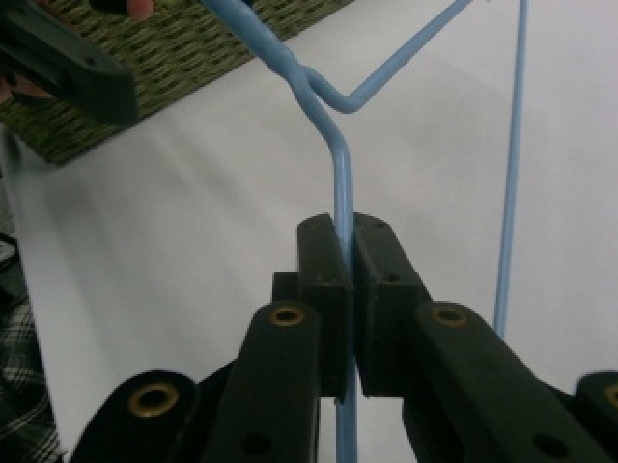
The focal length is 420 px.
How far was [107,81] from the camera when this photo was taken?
0.12 metres

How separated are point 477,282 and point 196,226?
0.18 m

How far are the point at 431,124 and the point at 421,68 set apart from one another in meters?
0.06

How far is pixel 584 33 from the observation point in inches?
11.82

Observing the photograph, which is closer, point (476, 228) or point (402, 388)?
point (402, 388)

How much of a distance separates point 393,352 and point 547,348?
163 millimetres

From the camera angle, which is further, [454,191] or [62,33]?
[454,191]

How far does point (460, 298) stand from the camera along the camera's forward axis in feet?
0.73

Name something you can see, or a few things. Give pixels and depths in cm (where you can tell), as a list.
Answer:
- white table (617, 145): 24.9 cm
- blue hanger (337, 153)

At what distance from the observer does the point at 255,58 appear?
0.36m

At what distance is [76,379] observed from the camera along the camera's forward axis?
24.5 centimetres

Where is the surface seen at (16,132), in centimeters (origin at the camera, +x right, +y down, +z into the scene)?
(-22.4, -7.6, 31.5)

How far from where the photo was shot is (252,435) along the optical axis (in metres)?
0.05

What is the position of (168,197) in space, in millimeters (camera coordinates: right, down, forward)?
(-102, -25, 303)

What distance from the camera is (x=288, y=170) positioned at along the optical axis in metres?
0.29

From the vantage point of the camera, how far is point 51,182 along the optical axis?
0.34 meters

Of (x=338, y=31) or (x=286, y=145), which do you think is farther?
(x=338, y=31)

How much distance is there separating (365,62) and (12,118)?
0.894ft
